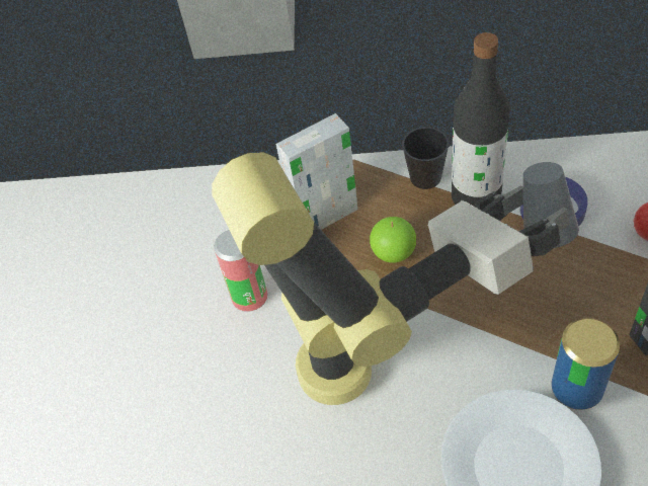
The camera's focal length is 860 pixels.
### Between the cup at <425, 149> and the bottle at <480, 128>, what's the distance?
A. 4.1in B. 2.2in C. 7.6in
C.

### As seen in the photo, which lies farther from the camera: the cup at <425, 149> or the can at <240, 274>?
A. the cup B. the can
A.

### Now determine: the surface at <521, 231> or the surface at <392, 222>, which is farther from the camera?
A. the surface at <392, 222> B. the surface at <521, 231>
A.

### distance from the can at <240, 274> to the surface at <431, 480>?
A. 14.3in B. 25.5in
A.

### What's the camera's distance to the bottle at <480, 128>?
A. 45.0in B. 78.8in
A.

